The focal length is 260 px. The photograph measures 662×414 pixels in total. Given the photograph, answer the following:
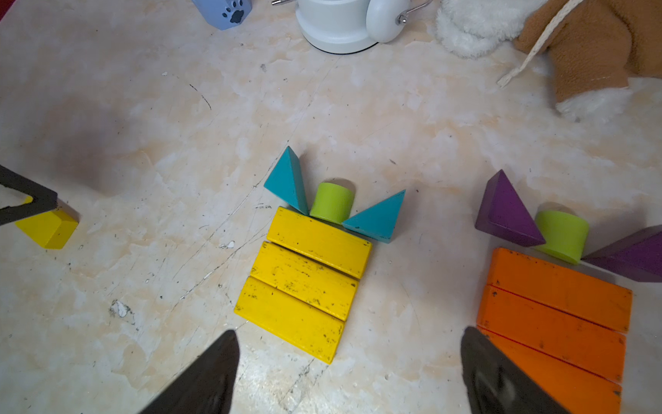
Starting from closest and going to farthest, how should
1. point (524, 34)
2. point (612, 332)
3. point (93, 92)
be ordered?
1. point (612, 332)
2. point (524, 34)
3. point (93, 92)

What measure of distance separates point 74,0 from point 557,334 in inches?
26.33

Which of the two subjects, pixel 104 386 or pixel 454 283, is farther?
pixel 104 386

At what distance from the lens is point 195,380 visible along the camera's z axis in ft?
0.251

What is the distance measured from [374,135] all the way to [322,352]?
183 millimetres

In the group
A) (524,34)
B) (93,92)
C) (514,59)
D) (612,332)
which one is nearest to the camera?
(612,332)

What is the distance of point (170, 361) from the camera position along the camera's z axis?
0.237m

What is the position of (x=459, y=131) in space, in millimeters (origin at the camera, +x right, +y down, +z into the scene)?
(121, -66, 234)

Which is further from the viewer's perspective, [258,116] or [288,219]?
[258,116]

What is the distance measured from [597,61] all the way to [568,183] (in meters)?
0.088

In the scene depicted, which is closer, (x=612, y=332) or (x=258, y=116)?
(x=612, y=332)

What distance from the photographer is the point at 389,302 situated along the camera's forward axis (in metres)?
0.213

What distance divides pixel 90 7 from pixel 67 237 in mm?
309

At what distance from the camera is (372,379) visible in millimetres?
203

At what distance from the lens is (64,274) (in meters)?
0.279

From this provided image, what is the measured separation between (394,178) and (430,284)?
91 millimetres

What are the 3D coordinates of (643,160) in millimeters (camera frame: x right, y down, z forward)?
(261, -36, 198)

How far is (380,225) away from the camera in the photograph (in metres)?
0.199

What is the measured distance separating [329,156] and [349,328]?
14.6 cm

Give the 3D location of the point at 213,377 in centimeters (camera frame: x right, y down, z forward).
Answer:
(-3.7, 5.0, 8.5)

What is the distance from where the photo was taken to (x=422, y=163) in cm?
23.4

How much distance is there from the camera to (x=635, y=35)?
0.173m

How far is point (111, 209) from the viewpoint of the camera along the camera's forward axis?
28.7 centimetres
